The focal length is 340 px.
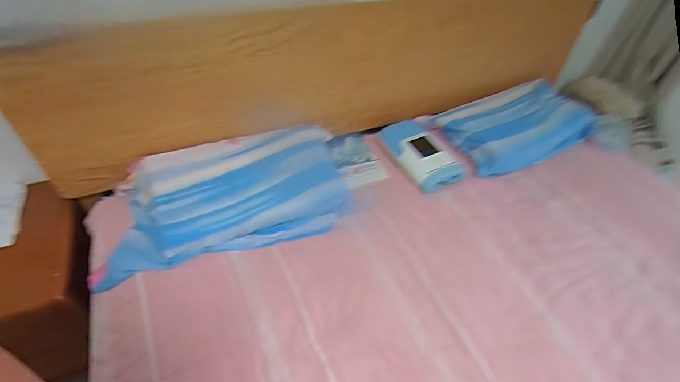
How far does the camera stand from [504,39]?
3.872 ft

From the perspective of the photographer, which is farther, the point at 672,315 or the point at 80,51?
the point at 672,315

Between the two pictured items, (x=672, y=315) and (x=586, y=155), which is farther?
(x=586, y=155)

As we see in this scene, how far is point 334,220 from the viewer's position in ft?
3.13

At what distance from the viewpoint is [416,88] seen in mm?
1163

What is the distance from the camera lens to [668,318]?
810mm

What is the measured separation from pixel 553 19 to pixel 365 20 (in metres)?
0.76

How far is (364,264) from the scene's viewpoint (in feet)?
2.87

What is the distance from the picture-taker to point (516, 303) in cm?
81.9

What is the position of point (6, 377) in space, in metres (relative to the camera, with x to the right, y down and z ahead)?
(-0.314, 0.176, 0.320)

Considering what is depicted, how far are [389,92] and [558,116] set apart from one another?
2.040 ft

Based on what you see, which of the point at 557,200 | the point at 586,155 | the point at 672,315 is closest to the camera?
the point at 672,315

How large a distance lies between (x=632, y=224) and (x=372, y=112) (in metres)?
0.84

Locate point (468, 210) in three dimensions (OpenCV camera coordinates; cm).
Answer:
(37.2, 5.7, 99.0)

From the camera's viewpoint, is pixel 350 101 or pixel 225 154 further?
pixel 350 101

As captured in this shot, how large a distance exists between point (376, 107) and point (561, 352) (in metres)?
0.84

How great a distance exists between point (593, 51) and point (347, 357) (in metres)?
1.76

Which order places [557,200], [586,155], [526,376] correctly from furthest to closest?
[586,155] → [557,200] → [526,376]

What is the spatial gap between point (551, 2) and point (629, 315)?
3.298 ft

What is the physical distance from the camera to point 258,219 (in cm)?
89.6

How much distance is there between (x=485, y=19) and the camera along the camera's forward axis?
3.618 ft

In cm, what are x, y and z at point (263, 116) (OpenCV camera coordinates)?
(-22.5, -21.8, 99.9)

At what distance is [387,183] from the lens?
1049 millimetres
